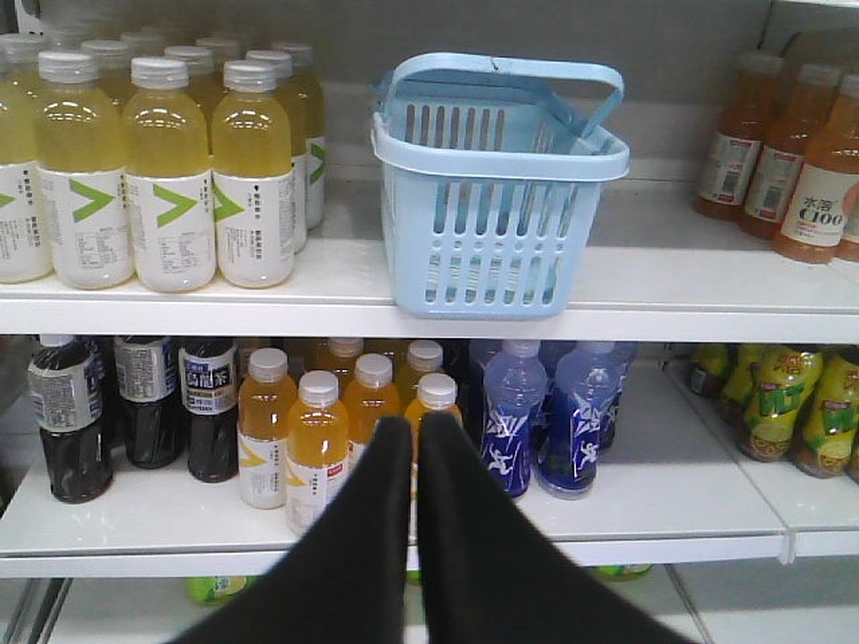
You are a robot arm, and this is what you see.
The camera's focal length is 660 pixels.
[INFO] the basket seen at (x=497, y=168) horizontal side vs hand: right
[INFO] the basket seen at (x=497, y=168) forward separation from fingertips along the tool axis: 37.1 centimeters
